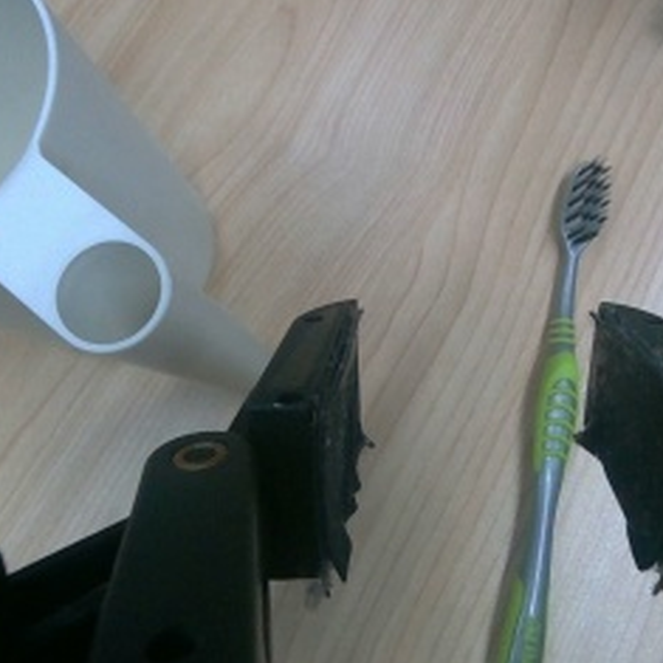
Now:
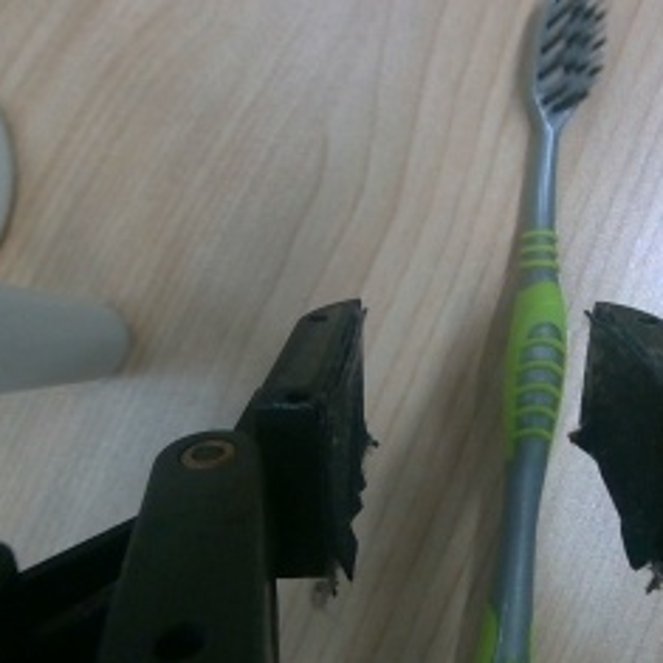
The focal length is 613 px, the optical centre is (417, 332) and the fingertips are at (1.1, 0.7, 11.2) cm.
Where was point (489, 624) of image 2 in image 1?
[517, 588]
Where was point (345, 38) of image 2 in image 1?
[439, 187]
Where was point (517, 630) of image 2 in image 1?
[536, 594]
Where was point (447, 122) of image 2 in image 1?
[503, 245]
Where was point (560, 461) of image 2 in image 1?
[574, 475]
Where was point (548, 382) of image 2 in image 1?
[565, 419]
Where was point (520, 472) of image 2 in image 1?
[543, 484]
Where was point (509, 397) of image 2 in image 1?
[538, 429]
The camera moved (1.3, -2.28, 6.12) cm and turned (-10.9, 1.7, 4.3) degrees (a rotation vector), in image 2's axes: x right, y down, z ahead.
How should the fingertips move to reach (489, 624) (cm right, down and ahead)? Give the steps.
Match in image 1: (517, 588)
Lens distortion: small
Corrected for the turn = (517, 588) rotated by (10.9, -1.7, -4.3) degrees = (507, 452)
Shift in y = 452 - 624 = -172 px
Pixels from centre = 452 - 332 = 120 px
Depth = (focal length * move down - pixels from centre * move ahead) / shift = (613 * (-2.28) - 120 * 6.12) / (-172) = (-1397.64 - 734.4) / (-172) = -2132.04 / (-172) = 12.4 cm
Right of the camera = (x - centre x) * depth / focal length = (489 - 417) * 12.4 / 613 = 1.5 cm
Down from the camera = (y - centre y) * depth / focal length = (624 - 332) * 12.4 / 613 = 5.9 cm
Offset = (right, down, depth) - fingertips = (1.5, 5.9, 12.4) - (1.1, 0.7, 11.2) = (0.4, 5.2, 1.2) cm
Between the fingers? no
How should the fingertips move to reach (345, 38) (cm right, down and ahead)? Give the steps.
Match in image 1: (439, 187)
Lens distortion: small
Corrected for the turn = (439, 187) rotated by (10.9, -1.7, -4.3) degrees = (405, 56)
Shift in x = 405 - 345 = 60 px
Pixels from centre = 405 - 417 = -12 px
Depth = (focal length * move right - pixels from centre * move ahead) / shift = (613 * 1.3 - (-12) * 6.12) / 60 = (796.9 - (-73.44)) / 60 = 870.34 / 60 = 14.5 cm
Right of the camera = (x - centre x) * depth / focal length = (345 - 417) * 14.5 / 613 = -1.7 cm
Down from the camera = (y - centre y) * depth / focal length = (38 - 332) * 14.5 / 613 = -7.0 cm
Offset = (right, down, depth) - fingertips = (-1.7, -7.0, 14.5) - (1.1, 0.7, 11.2) = (-2.8, -7.7, 3.3) cm
Between the fingers? no
